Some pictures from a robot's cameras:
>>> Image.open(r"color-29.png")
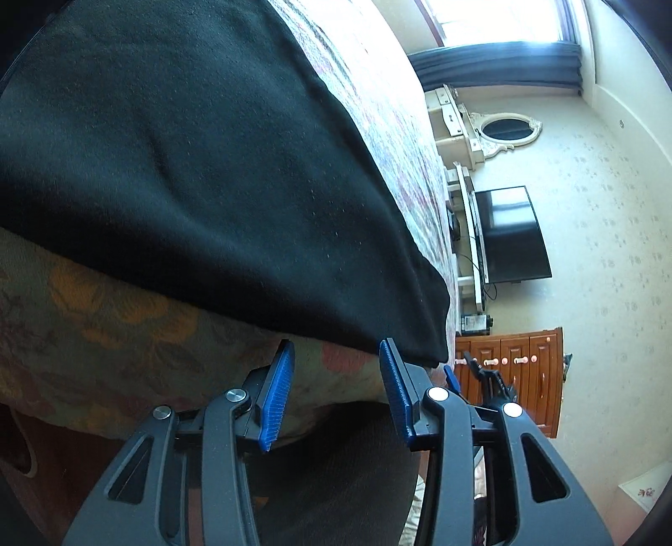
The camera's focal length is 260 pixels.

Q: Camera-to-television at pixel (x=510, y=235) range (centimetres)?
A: 159.8 cm
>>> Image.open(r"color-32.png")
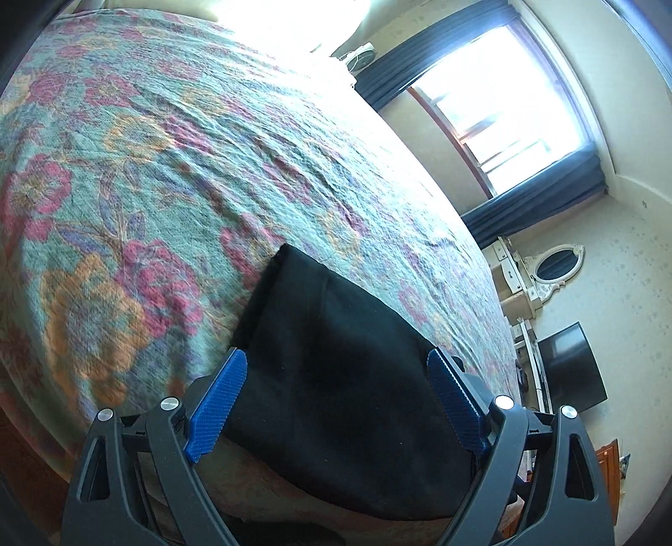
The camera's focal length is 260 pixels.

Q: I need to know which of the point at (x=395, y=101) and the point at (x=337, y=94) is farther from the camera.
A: the point at (x=395, y=101)
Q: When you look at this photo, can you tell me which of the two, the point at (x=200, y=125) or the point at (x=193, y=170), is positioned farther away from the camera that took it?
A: the point at (x=200, y=125)
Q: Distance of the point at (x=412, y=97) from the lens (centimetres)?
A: 251.3 cm
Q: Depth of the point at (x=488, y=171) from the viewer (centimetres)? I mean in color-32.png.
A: 287.7 cm
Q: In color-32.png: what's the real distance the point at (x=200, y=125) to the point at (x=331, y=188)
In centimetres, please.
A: 21.6 cm
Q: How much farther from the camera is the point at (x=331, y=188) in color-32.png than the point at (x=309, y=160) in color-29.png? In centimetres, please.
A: 23.9 cm
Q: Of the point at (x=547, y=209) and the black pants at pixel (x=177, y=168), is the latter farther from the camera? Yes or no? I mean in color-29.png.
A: no
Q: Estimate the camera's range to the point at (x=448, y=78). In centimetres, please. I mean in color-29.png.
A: 217.2 cm
